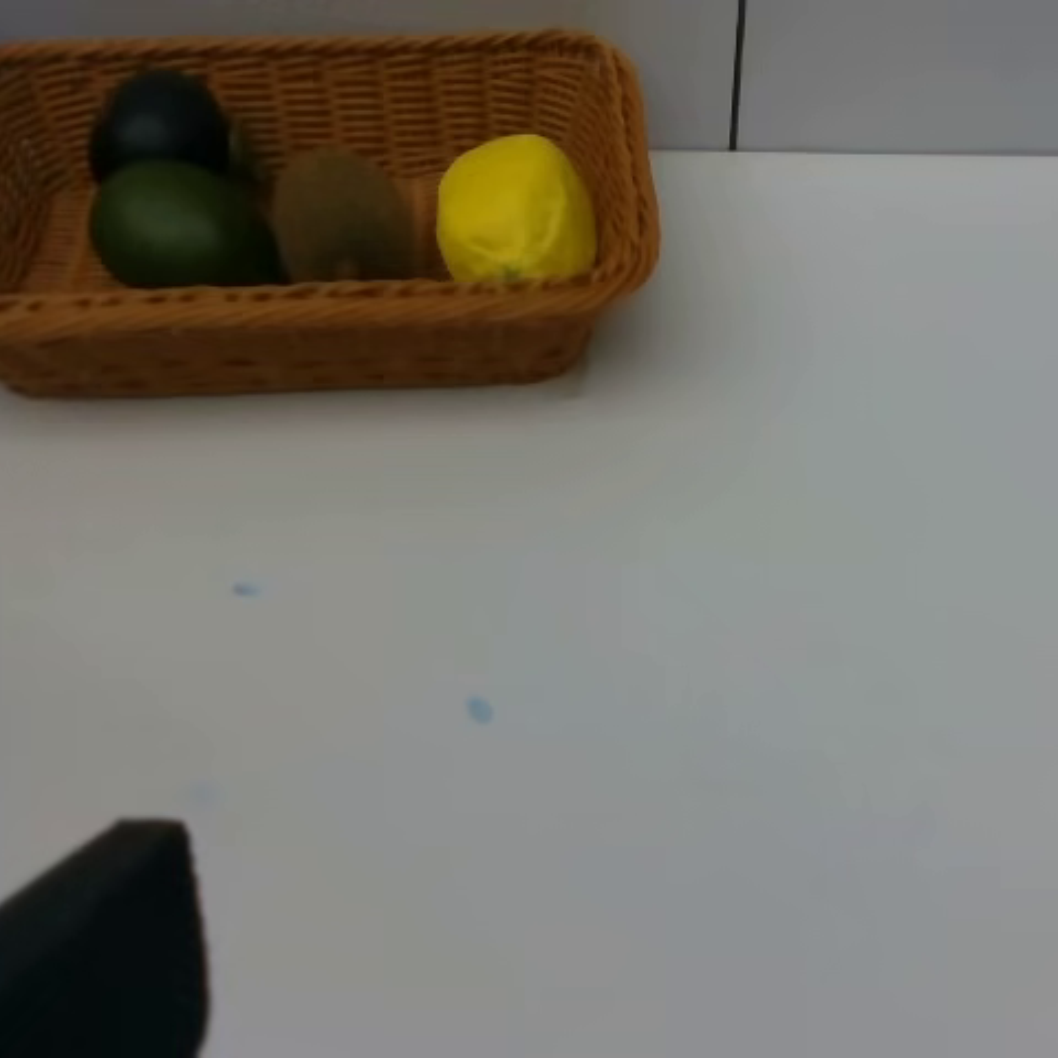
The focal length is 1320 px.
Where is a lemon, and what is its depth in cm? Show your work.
Position in the image: (516, 203)
Opposite edges: (438, 210), (588, 204)
Apparent size = sqrt((588 - 438)**2 + (210 - 204)**2) = 150 px
True size ~ 5.4 cm
Distance = focal length * true size / apparent size = 1320 * 5.4 / 150 = 47.5 cm
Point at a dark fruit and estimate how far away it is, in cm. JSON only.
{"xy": [164, 115], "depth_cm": 49.8}
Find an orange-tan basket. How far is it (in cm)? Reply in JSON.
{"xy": [51, 325], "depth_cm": 41.9}
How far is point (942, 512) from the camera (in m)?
0.457
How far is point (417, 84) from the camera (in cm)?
54.3
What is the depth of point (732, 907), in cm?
36.0
